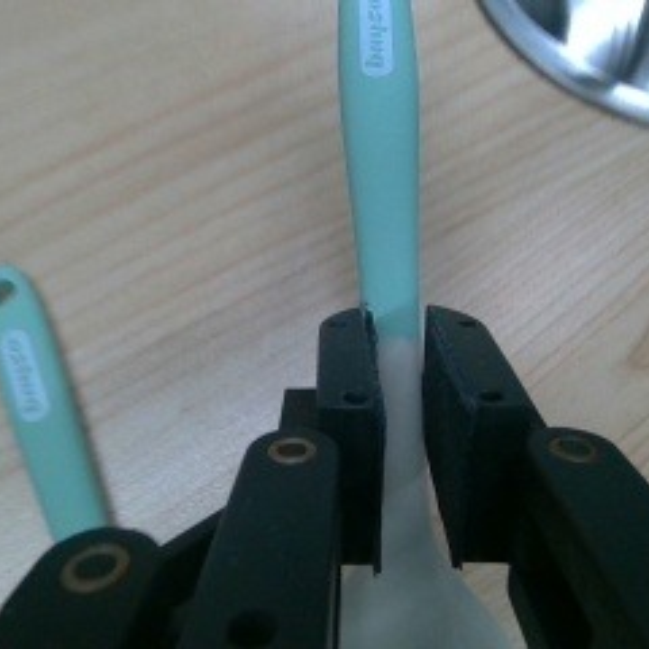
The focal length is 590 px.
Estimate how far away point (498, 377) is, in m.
0.080
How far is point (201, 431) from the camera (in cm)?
14.1
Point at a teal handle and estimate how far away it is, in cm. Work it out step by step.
Position in the image: (31, 374)
Endpoints: (6, 410), (70, 390)
Apparent span = √((70 − 6)² + (410 − 390)²) = 67 px
True span ≈ 1.5 cm
Depth = focal length × true span / apparent span = 590 × 1.5 / 67 = 13.2 cm
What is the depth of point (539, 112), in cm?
17.3
